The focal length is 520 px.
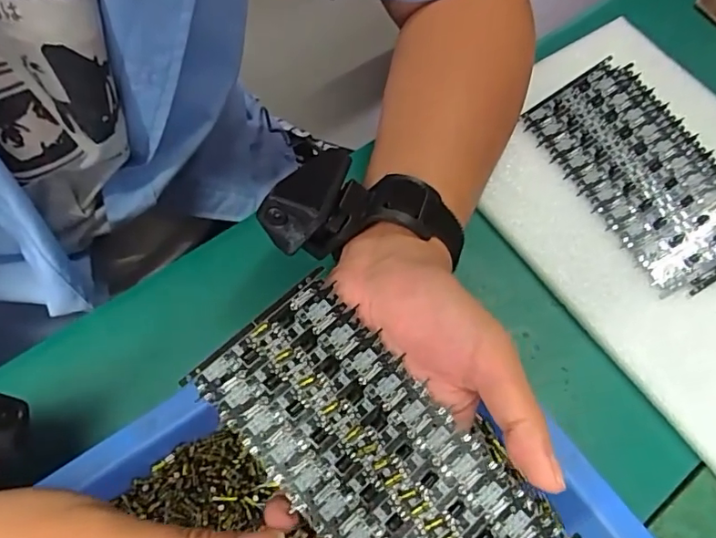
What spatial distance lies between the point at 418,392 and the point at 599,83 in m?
0.281

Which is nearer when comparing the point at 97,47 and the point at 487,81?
the point at 97,47

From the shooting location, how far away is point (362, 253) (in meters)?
0.266

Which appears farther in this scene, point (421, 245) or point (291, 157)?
point (291, 157)

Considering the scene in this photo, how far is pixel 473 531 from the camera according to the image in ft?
0.675

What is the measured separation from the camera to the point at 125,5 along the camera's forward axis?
259 millimetres

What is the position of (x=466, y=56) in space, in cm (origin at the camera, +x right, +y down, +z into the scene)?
(7.2, -13.7, 35.2)

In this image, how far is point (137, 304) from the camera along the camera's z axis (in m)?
0.341

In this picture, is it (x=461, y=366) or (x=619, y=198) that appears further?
(x=619, y=198)

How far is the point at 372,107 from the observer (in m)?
1.221

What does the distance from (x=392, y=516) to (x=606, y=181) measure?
27.1 cm

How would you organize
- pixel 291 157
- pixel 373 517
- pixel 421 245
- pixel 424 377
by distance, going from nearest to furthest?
pixel 373 517, pixel 424 377, pixel 421 245, pixel 291 157

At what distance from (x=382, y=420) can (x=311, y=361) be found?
0.041 meters

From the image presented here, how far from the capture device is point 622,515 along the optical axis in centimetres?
24.4

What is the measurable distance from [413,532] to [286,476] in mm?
58

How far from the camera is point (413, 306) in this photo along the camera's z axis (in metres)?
0.229

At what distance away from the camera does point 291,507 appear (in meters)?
0.212

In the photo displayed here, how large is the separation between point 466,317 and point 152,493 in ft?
0.628

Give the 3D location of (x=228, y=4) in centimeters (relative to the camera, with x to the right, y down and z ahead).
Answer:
(-6.8, -13.9, 29.7)

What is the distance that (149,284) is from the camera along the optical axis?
0.346m

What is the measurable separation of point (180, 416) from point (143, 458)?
0.028 meters

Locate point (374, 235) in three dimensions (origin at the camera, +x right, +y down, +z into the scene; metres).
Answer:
(0.009, -0.016, 0.268)

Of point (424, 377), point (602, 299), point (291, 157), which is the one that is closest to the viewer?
point (424, 377)
